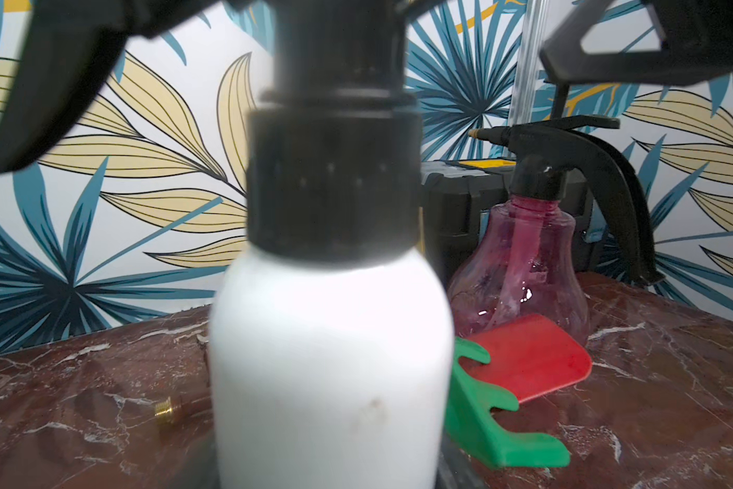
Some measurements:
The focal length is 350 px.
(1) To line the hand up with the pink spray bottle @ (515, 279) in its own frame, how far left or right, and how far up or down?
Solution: Right: 20.5cm; down: 12.2cm
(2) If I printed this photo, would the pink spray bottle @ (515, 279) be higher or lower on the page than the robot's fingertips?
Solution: Higher
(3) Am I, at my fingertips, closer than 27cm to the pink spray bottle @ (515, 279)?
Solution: Nope
